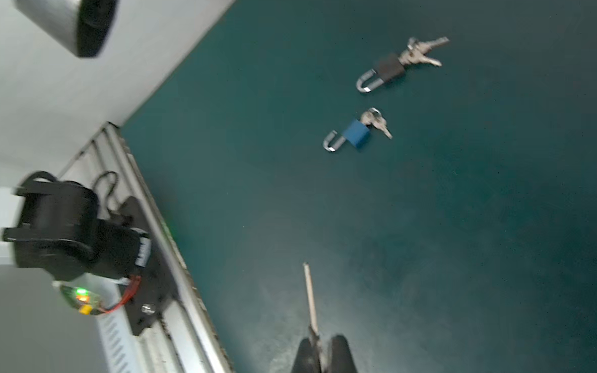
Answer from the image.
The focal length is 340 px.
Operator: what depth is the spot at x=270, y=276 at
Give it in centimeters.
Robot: That's 38.1cm.
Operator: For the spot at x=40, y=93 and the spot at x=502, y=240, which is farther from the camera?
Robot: The spot at x=40, y=93 is further away.
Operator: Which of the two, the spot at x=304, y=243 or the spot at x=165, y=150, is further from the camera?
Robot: The more distant is the spot at x=165, y=150.
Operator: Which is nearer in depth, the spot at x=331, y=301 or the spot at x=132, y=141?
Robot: Looks like the spot at x=331, y=301.
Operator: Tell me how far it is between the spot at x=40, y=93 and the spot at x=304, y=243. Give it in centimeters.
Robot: Close to 54.8cm.
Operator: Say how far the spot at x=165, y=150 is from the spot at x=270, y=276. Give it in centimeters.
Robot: It's about 30.2cm.
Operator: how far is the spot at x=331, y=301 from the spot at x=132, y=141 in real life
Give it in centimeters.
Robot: Around 48.1cm.
